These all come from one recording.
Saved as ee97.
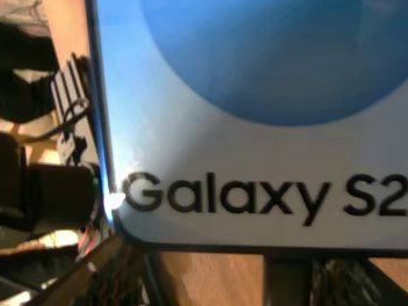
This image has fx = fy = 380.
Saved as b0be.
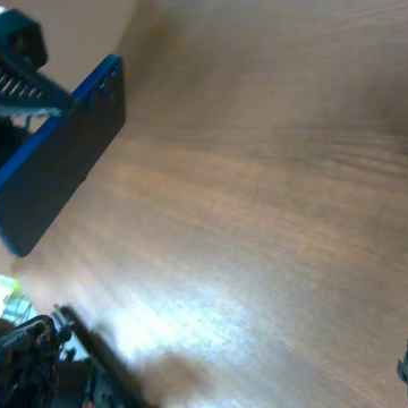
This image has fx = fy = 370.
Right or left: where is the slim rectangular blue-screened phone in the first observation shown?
Right
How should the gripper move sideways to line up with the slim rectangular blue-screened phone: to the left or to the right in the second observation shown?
Left
